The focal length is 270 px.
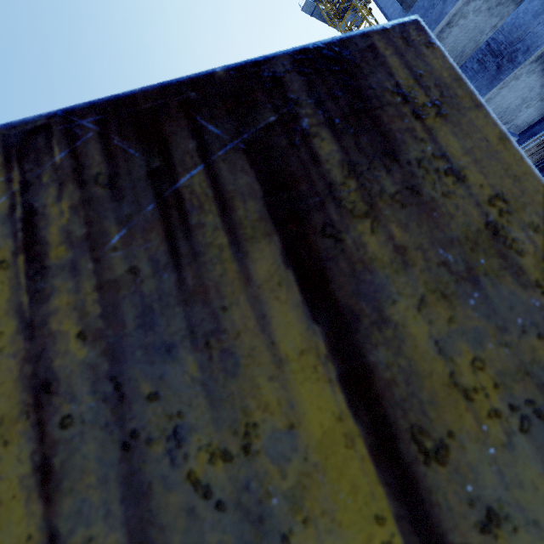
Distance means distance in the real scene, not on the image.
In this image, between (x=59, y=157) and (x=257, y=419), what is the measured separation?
380 millimetres

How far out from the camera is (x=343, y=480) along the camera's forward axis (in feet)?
0.76

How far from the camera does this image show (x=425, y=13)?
12086mm

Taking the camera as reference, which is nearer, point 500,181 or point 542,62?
point 500,181

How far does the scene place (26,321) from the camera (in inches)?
10.8

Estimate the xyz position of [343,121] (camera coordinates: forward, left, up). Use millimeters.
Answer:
(348, -92, 192)

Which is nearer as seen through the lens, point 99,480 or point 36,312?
point 99,480

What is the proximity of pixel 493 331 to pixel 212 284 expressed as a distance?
0.94 feet

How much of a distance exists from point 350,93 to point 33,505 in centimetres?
55

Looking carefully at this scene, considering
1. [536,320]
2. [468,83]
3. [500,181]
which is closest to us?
[536,320]

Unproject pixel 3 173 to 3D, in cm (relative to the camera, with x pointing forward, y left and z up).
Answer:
(33, 32, 12)

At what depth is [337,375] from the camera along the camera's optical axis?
26 cm

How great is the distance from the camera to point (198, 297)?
0.92ft

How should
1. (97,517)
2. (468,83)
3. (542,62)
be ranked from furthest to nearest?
(542,62) → (468,83) → (97,517)

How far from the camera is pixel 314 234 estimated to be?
0.30 m

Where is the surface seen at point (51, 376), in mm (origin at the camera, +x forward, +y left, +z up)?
(259, 210, -100)

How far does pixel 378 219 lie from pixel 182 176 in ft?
0.77

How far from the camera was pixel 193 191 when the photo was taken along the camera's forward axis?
319 millimetres

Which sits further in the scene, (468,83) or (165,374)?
(468,83)

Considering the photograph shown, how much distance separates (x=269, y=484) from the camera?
0.23m

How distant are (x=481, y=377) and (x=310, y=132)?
0.33m

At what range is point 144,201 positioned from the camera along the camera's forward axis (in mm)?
315

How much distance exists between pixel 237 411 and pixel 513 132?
22.2 m
